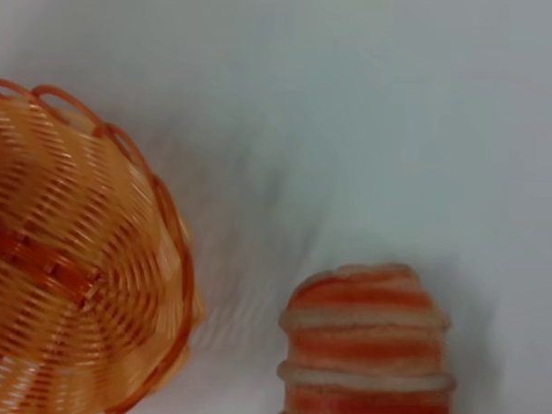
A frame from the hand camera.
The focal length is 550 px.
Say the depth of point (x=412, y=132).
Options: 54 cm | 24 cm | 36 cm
24 cm
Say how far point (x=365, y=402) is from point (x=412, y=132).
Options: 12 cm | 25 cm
12 cm
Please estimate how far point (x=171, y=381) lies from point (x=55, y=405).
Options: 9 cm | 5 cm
5 cm
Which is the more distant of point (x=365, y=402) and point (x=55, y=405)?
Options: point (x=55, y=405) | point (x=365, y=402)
point (x=55, y=405)
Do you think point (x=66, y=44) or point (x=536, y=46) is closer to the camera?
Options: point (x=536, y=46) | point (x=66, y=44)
point (x=536, y=46)
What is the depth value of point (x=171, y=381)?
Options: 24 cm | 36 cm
24 cm
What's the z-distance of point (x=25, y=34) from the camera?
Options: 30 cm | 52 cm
30 cm
